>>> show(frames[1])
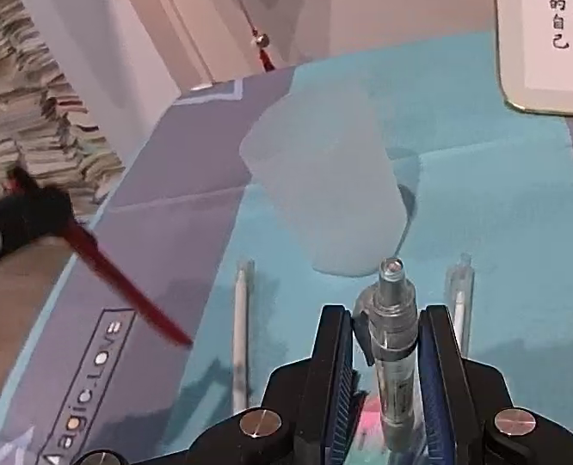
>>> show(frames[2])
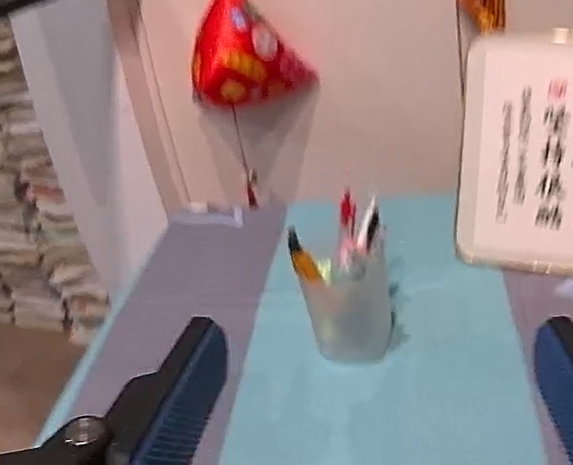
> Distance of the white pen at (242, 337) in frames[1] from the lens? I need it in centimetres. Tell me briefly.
That's 32 cm.
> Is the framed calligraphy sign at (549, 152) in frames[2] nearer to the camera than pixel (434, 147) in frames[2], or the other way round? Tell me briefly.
The framed calligraphy sign at (549, 152) in frames[2] is closer to the camera.
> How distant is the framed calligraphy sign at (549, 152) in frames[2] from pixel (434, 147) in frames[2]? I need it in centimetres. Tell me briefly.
Close to 37 cm.
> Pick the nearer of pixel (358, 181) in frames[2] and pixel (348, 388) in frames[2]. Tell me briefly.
Should be pixel (348, 388) in frames[2].
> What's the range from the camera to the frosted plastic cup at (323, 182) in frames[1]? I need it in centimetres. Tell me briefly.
27 cm or so.
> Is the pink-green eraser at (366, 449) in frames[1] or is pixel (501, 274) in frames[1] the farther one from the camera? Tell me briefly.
It's pixel (501, 274) in frames[1].
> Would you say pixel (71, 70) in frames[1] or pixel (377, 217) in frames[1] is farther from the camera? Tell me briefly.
Pixel (71, 70) in frames[1] is the farther one.
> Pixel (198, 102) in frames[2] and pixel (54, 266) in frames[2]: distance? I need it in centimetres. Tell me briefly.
It comes to 65 cm.
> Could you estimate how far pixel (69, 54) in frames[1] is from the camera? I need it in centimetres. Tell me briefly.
Around 83 cm.
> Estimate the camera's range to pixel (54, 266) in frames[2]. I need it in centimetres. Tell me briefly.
Its depth is about 126 cm.
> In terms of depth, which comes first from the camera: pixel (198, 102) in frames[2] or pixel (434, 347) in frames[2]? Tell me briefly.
That's pixel (434, 347) in frames[2].
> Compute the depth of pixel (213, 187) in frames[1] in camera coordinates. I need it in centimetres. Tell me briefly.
It's roughly 45 cm from the lens.
